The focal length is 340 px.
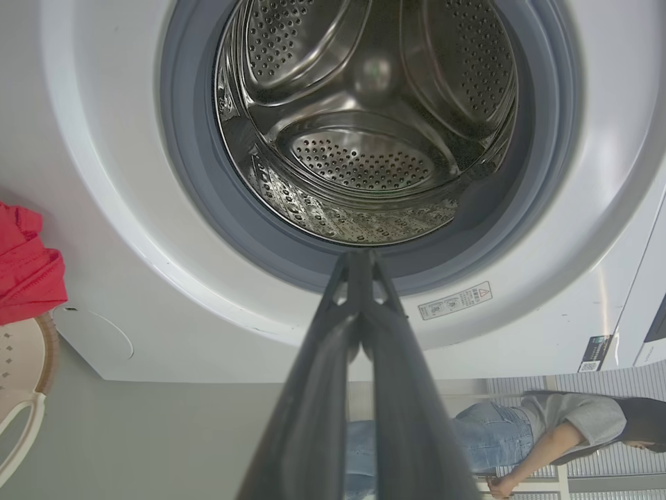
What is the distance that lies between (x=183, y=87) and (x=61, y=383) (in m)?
0.48

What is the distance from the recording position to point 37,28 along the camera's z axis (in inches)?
9.87

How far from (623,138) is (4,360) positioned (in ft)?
2.00

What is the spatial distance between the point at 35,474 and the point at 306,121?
2.210 ft

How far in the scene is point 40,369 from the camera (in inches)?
14.25

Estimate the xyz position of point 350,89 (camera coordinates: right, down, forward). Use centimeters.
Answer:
(3.1, -28.9, 60.8)

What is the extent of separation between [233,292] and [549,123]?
360mm

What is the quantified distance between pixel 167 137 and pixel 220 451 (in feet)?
2.72

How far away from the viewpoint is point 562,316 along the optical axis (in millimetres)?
340

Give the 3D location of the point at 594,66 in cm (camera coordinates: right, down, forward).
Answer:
(18.9, -13.4, 22.3)

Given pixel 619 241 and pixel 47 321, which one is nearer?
pixel 619 241

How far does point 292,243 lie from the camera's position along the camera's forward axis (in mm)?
404

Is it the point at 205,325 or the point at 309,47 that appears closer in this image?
the point at 205,325

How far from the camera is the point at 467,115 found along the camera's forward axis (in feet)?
1.95

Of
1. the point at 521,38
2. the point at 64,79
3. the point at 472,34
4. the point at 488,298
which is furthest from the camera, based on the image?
the point at 472,34

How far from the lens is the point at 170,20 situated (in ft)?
0.83

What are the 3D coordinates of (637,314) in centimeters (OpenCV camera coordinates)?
(32.3, 6.9, 33.1)

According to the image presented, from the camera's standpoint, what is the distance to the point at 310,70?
59.9 centimetres

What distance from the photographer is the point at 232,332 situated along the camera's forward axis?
1.397 feet

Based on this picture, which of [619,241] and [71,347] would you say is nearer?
[619,241]

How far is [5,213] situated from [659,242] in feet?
1.91

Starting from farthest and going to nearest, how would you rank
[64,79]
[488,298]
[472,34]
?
[472,34] > [488,298] > [64,79]

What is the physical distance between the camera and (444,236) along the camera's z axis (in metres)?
0.38
